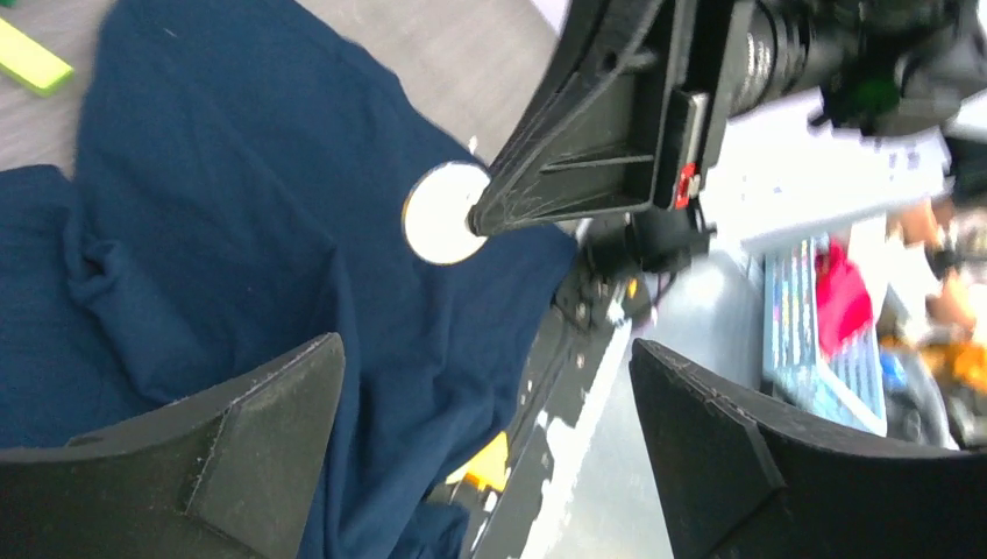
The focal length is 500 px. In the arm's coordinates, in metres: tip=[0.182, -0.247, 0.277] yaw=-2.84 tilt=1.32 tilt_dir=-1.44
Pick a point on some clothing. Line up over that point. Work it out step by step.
Clothing: pixel (214, 249)
Spot straight below the gripper: (275, 426)
Offset right in the picture ≈ -0.060 m
Offset up in the picture ≈ 0.117 m
Picture right, in the arm's axes = (cos(yaw), sin(yaw)) = (cos(-2.84), sin(-2.84)) = (-0.955, -0.297)
Picture up, in the arm's axes = (-sin(yaw), cos(yaw)) = (0.297, -0.955)
Move = offset right · picture right + offset up · picture up = -0.060 · (-0.955, -0.297) + 0.117 · (0.297, -0.955) = (0.092, -0.094) m
New position = tip + move = (0.182, -0.247) + (0.092, -0.094) = (0.274, -0.341) m
Length of the move = √(0.092² + (-0.094)²) = 0.132 m
Lined up before the move (within 0.02 m)? 0.132 ≥ 0.02, so no
